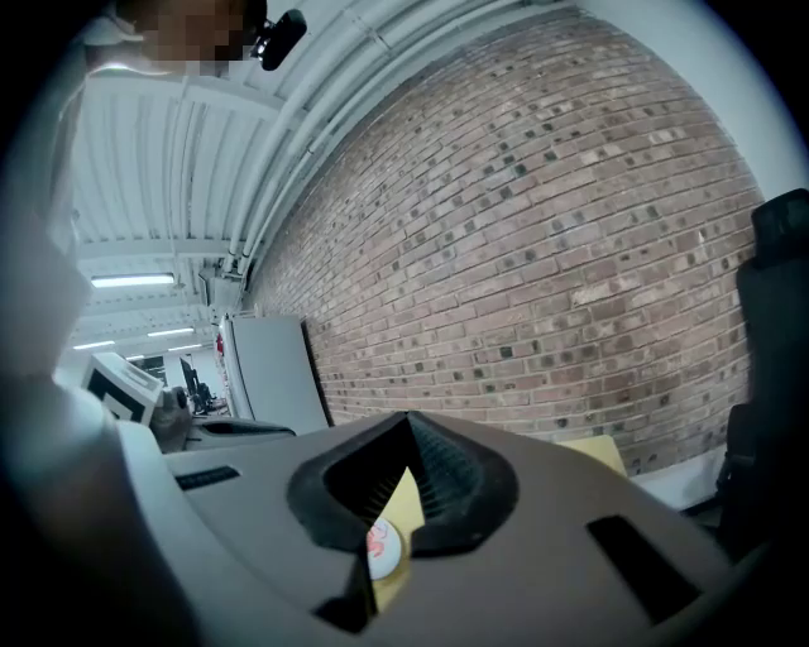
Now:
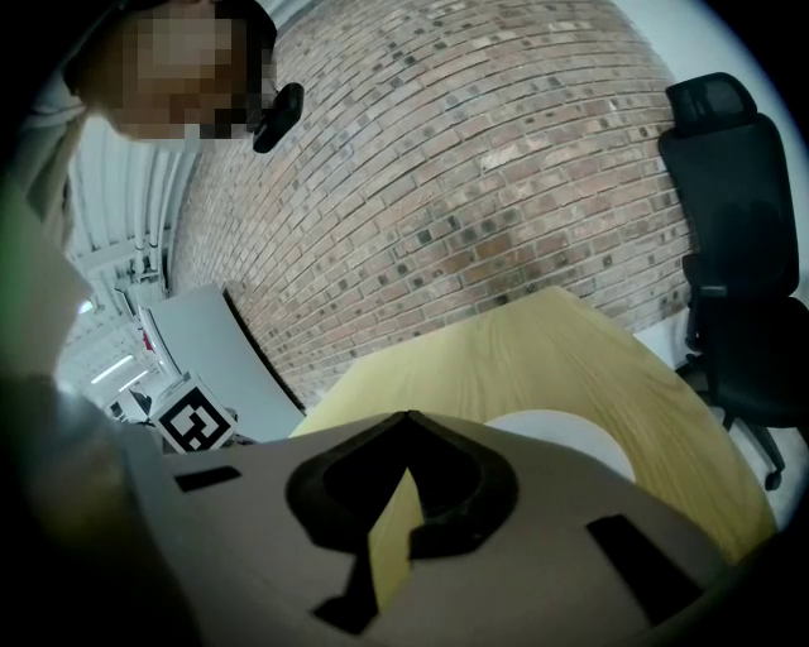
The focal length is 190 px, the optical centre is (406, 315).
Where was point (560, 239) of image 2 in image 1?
[627, 378]
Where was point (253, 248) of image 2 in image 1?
[342, 302]
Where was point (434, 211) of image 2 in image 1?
[520, 332]
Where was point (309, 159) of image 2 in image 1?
[412, 248]
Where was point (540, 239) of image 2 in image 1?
[609, 376]
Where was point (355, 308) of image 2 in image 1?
[424, 390]
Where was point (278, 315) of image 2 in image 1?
[349, 365]
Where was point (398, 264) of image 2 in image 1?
[476, 368]
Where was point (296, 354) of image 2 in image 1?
[353, 402]
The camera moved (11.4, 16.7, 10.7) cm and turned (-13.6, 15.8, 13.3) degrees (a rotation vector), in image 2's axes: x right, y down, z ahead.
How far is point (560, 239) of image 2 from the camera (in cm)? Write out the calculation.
In image 1: (627, 378)
Lens distortion: too large to triangulate
Depth ≈ 46.5 cm
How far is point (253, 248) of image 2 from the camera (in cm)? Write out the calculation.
In image 1: (342, 302)
Lens distortion: too large to triangulate
Depth ≈ 84.3 cm
